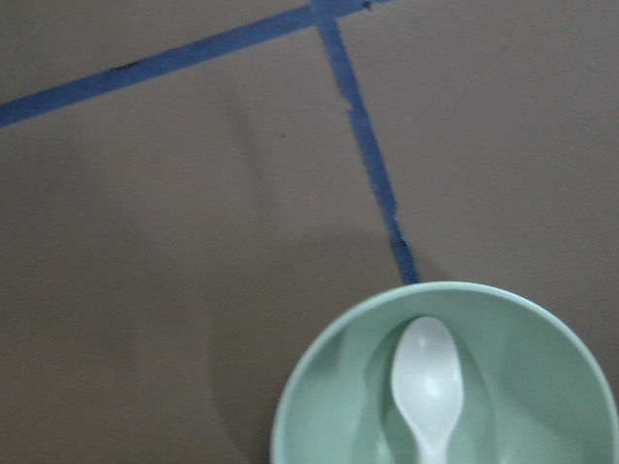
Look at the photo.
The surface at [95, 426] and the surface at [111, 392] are 1.9 cm apart.
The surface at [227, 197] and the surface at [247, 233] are 1.9 cm apart.
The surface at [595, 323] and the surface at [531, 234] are 5.5 cm apart.
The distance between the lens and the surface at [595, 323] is 22.4 cm.
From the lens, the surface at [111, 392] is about 21.7 cm away.
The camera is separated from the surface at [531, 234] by 22.2 cm.
